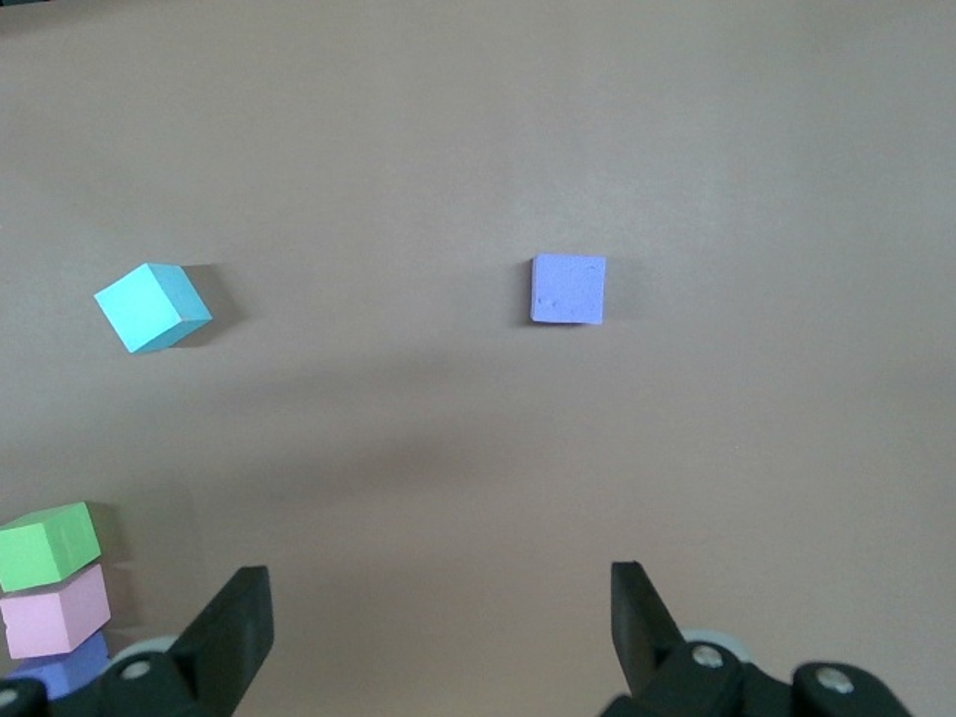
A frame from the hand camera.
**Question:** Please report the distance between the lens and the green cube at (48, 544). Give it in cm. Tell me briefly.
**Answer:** Estimated at 54.0 cm.

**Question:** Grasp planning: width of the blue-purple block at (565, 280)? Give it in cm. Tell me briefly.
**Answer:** The blue-purple block at (565, 280): about 6.2 cm.

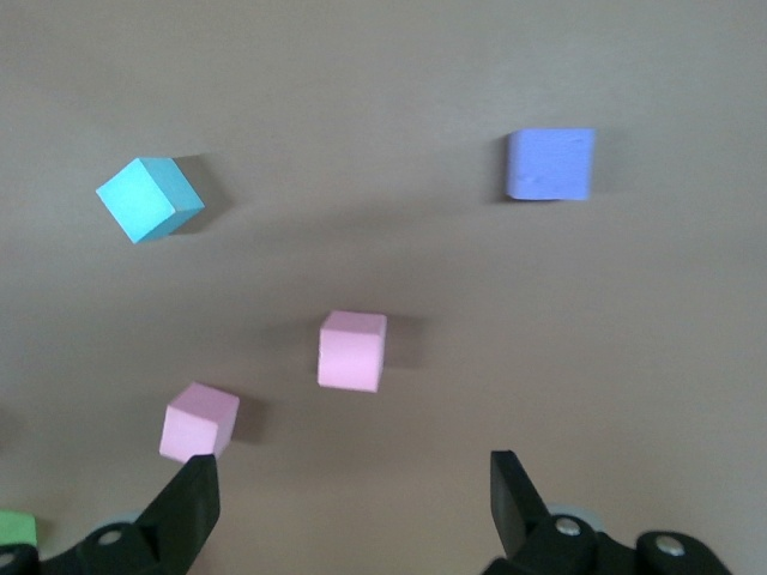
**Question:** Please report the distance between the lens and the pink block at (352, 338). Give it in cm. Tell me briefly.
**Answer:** Estimated at 45.6 cm.

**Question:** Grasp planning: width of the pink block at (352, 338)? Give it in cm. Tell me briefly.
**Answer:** The pink block at (352, 338): about 6.2 cm.

